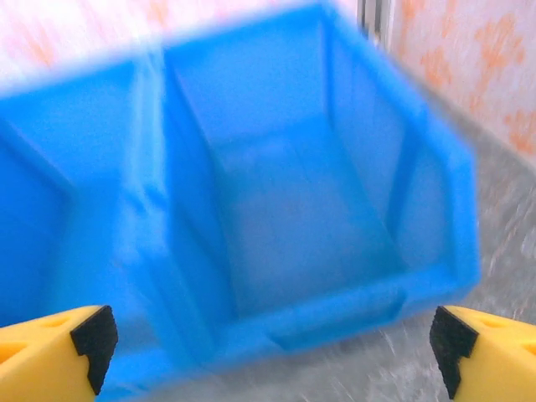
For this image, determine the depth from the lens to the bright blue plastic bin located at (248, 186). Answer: ~30.3 cm
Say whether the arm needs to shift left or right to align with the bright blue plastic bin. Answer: Left
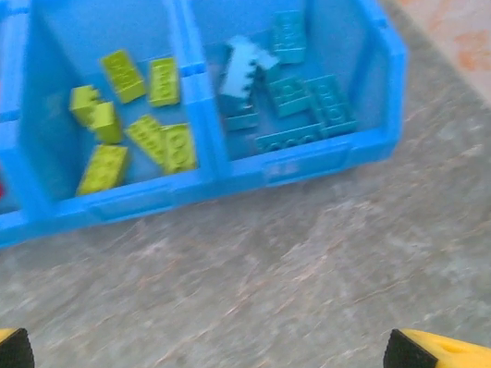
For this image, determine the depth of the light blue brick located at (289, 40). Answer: ~39.8 cm
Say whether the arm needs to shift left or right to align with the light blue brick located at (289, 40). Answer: Right
